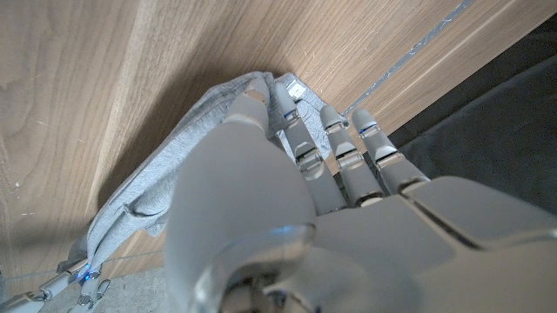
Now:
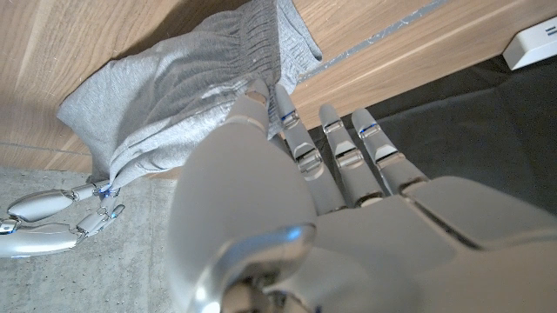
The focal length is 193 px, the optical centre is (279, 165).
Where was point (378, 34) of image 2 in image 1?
[420, 42]
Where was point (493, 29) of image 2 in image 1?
out of view
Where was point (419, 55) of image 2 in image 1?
[467, 45]
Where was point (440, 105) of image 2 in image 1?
[508, 86]
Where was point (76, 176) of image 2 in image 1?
[138, 278]
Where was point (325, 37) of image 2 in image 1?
[366, 67]
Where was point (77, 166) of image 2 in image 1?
[139, 267]
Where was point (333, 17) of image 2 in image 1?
[372, 45]
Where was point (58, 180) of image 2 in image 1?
[124, 286]
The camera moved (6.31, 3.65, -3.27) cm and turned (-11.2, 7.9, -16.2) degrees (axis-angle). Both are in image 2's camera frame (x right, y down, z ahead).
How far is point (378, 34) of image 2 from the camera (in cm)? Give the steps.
Match in image 1: (420, 42)
Lens distortion: small, but non-square pixels can throw off triangulation
Estimated depth ≈ 34.7 cm
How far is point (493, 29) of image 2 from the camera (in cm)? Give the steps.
Match in image 1: out of view, so can't triangulate
Estimated depth ≈ 38.0 cm
